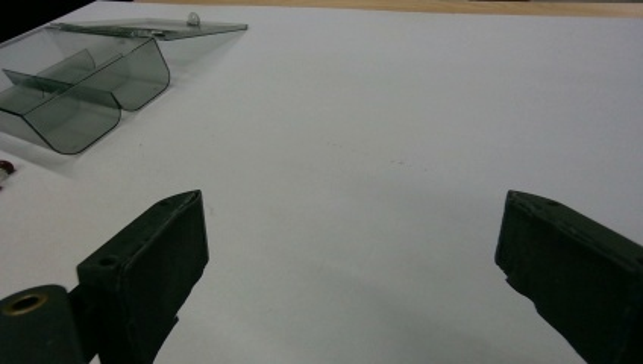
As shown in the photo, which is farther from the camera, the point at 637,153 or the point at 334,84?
the point at 334,84

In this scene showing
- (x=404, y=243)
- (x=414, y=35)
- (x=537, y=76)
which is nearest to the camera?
(x=404, y=243)

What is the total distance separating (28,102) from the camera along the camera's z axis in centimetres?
32.7

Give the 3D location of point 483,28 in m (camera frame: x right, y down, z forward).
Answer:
(0.156, -0.148, 0.312)

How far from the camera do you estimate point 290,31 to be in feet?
1.208

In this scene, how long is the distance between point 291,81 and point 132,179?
0.495ft

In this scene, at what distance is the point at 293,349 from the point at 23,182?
0.245 m

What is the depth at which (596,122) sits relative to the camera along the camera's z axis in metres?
0.204

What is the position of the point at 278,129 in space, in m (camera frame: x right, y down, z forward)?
(-0.031, -0.039, 0.242)

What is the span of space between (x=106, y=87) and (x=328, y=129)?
183mm

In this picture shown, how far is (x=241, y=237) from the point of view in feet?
0.587

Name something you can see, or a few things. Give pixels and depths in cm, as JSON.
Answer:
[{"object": "box", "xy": [75, 97], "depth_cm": 24.2}]

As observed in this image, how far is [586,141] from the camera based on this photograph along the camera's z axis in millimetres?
193

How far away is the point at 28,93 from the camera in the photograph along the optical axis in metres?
0.338

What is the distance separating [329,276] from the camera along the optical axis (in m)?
0.156

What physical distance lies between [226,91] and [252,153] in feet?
0.314

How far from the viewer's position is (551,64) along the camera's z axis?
0.835 feet

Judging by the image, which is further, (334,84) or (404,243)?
(334,84)
